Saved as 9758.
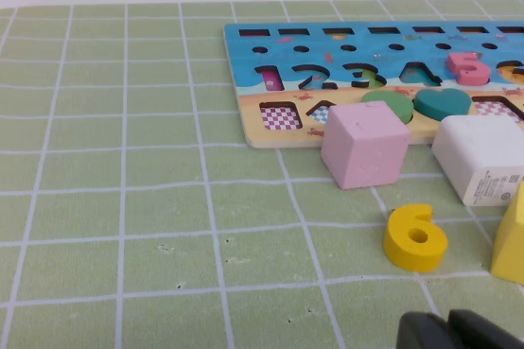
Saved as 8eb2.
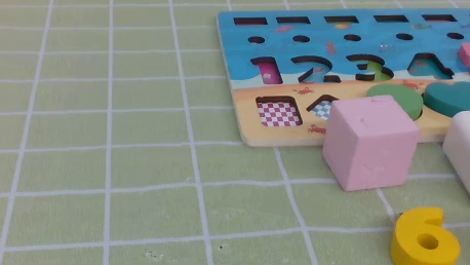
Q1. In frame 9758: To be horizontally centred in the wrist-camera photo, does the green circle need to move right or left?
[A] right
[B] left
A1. B

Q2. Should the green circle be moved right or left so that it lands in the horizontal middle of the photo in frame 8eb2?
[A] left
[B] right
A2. A

